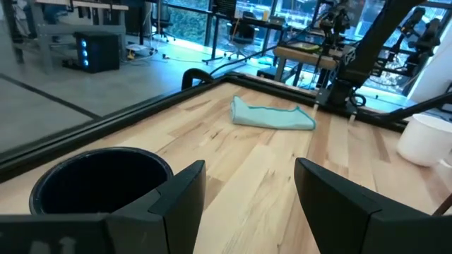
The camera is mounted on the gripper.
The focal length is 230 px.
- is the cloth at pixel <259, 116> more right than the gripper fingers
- Yes
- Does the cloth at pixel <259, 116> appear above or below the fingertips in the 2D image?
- Above
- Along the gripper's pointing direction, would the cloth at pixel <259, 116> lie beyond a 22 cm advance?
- Yes
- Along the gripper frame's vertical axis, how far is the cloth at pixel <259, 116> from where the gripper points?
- Down 10.2 cm
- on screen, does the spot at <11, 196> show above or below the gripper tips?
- Below
